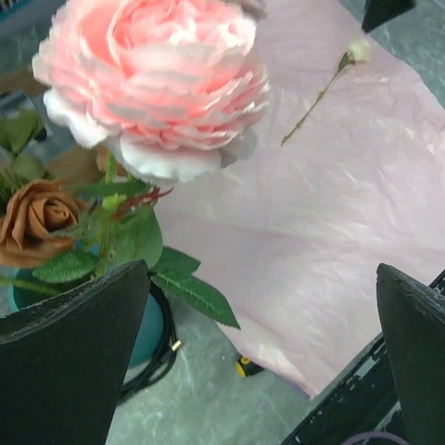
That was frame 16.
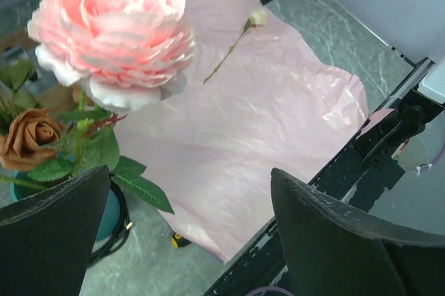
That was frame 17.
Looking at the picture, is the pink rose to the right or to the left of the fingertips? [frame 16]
Left.

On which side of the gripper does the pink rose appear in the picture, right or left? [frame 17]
Left.

